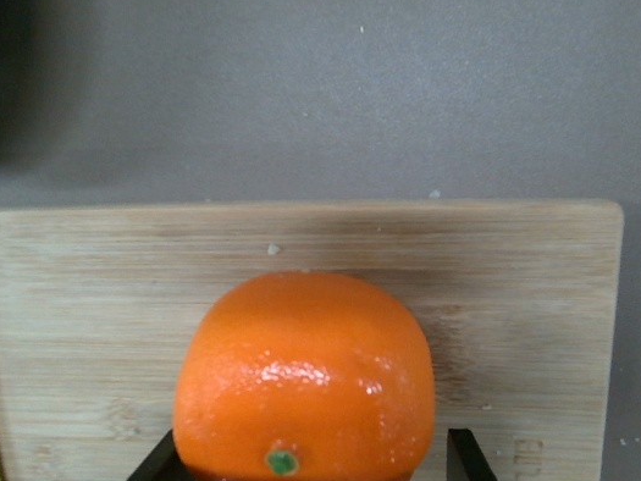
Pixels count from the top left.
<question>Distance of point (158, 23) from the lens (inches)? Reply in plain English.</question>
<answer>The range from the camera to point (158, 23) is 6.9 inches.</answer>
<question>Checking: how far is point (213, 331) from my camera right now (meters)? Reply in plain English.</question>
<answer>The distance from the camera to point (213, 331) is 0.121 meters.</answer>
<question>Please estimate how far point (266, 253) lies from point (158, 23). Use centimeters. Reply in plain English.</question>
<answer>The actual distance between point (266, 253) and point (158, 23) is close to 9.0 centimeters.</answer>
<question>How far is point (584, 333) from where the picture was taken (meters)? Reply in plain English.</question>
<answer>Point (584, 333) appears at a camera distance of 0.152 meters.</answer>
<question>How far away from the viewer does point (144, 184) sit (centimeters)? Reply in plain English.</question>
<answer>Relative to the camera, point (144, 184) sits at a depth of 18.4 centimeters.</answer>
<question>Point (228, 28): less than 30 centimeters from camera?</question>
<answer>yes</answer>
